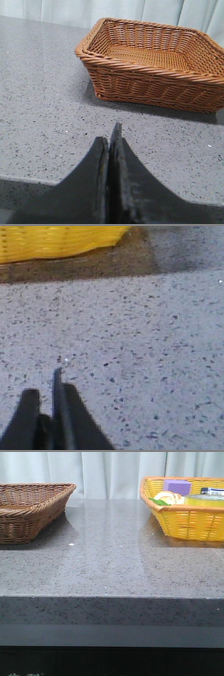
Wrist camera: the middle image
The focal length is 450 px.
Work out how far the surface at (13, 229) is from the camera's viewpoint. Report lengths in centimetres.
Maybe 27.4 centimetres.
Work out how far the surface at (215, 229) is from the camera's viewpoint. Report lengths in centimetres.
Maybe 35.1 centimetres.
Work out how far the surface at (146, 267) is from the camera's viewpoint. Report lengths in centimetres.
Maybe 30.5 centimetres.
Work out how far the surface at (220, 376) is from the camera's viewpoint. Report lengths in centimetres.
Maybe 22.3 centimetres.
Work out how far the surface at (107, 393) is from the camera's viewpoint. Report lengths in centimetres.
Maybe 21.3 centimetres.
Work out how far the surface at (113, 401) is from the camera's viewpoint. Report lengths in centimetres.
Maybe 20.9 centimetres.
